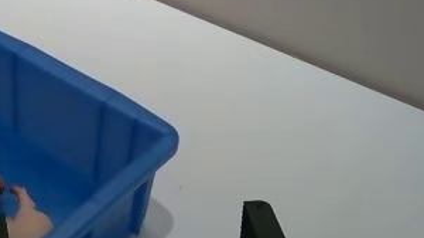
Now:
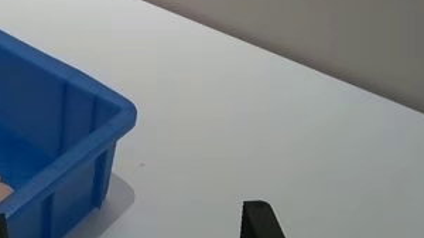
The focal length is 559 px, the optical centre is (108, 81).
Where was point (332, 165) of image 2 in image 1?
[379, 188]
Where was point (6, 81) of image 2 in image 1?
[39, 100]
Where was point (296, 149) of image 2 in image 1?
[339, 170]
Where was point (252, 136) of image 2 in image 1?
[293, 156]
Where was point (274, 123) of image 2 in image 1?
[316, 142]
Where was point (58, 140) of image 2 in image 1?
[94, 162]
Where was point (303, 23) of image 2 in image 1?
[343, 34]
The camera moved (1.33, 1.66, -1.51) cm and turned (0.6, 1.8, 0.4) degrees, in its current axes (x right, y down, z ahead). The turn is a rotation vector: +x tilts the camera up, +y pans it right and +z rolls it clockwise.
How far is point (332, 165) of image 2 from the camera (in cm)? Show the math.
In image 1: (379, 188)
Lens distortion: small
Corrected for the turn = (379, 188) rotated by (-0.6, -1.8, -0.4) degrees = (359, 191)
Parallax in x = 359 - 332 = 27 px
Pixels from centre = 359 - 108 = 251 px
Depth = (focal length * move right - pixels from centre * move ahead) / parallax = (559 * 1.33 - 251 * (-1.51)) / 27 = (743.47 - (-379.01)) / 27 = 1122.48 / 27 = 41.6 cm
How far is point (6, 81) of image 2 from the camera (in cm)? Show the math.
In image 1: (39, 100)
Lens distortion: small
Corrected for the turn = (39, 100) rotated by (-0.6, -1.8, -0.4) degrees = (21, 107)
Parallax in y = 107 - 81 = 26 px
Pixels from centre = 107 - 81 = 26 px
Depth = (focal length * move down - pixels from centre * move ahead) / parallax = (559 * 1.66 - 26 * (-1.51)) / 26 = (927.94 - (-39.26)) / 26 = 967.2 / 26 = 37.2 cm
